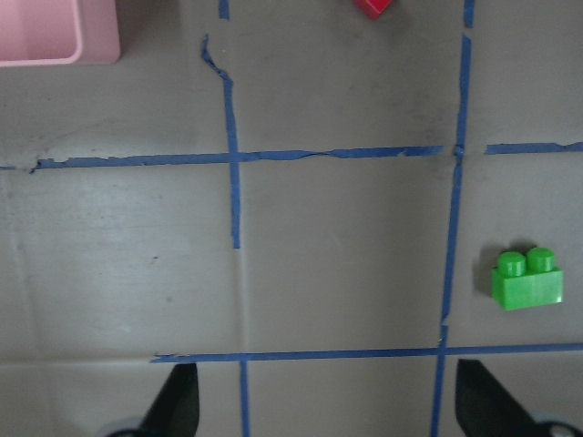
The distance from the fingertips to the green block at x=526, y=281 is 0.377 metres.
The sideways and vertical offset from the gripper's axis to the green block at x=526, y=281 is 0.238 metres right and 0.037 metres down.
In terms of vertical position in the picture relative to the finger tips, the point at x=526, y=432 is further down.
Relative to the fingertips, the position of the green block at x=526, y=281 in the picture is higher.
